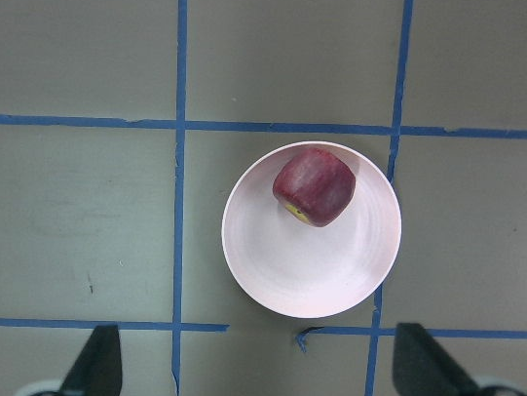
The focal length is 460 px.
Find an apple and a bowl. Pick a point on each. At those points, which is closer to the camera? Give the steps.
Apple: pixel (316, 183), depth ≈ 43.8 cm
Bowl: pixel (303, 270), depth ≈ 52.5 cm
Comparison: 43.8 < 52.5
Answer: apple
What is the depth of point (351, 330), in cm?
54.5
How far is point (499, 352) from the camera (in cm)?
55.2
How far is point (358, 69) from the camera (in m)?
0.489
